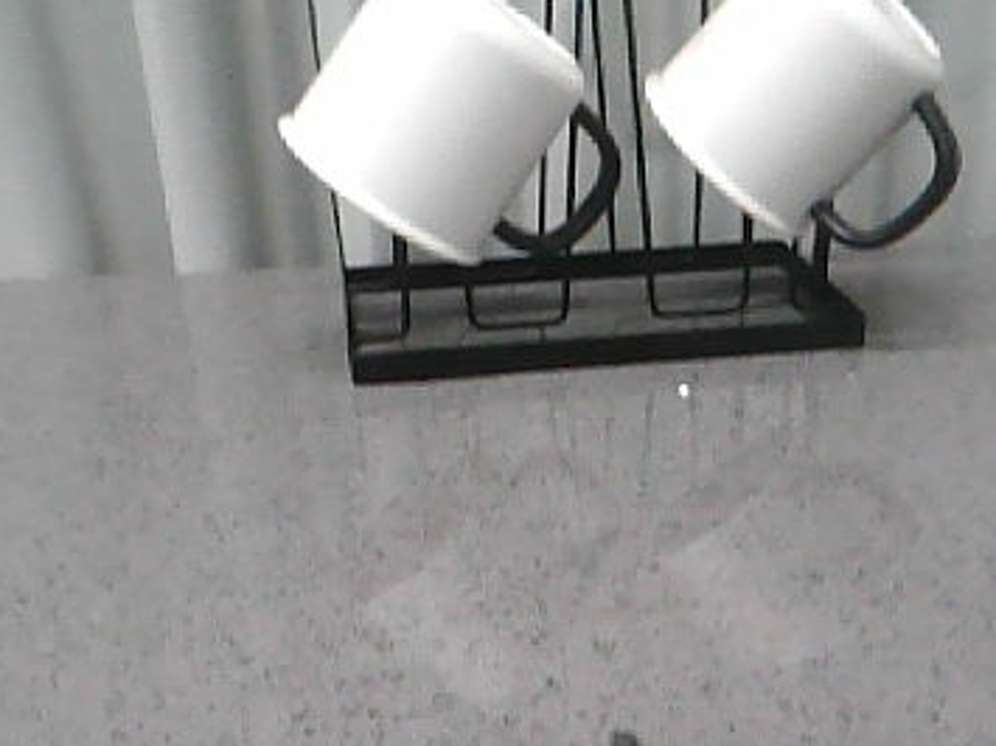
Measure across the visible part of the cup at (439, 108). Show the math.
Real span ≈ 12.1 cm
Opposite edges: (341, 41), (600, 220)
Span in the image = √((600 - 341)² + (220 - 41)²) = 315 px
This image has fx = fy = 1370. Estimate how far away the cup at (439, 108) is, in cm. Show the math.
Depth = focal length × real span / span in the image = 1370 × 12.1 / 315 = 52.6 cm
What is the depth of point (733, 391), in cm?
56.5
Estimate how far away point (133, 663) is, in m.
0.393
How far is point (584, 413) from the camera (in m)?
0.549
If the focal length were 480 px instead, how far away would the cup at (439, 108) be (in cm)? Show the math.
Depth = focal length × real span / span in the image = 480 × 12.1 / 315 = 18.4 cm
